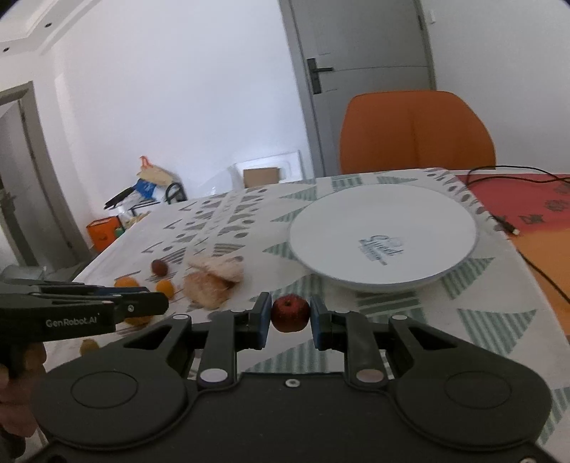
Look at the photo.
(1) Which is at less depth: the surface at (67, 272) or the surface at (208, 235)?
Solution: the surface at (208, 235)
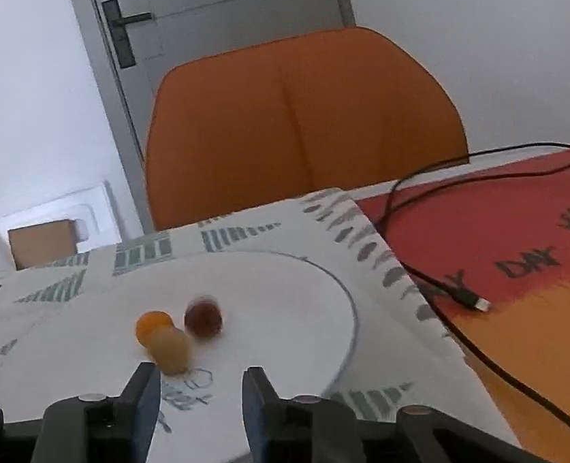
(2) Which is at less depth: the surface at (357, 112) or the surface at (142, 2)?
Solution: the surface at (357, 112)
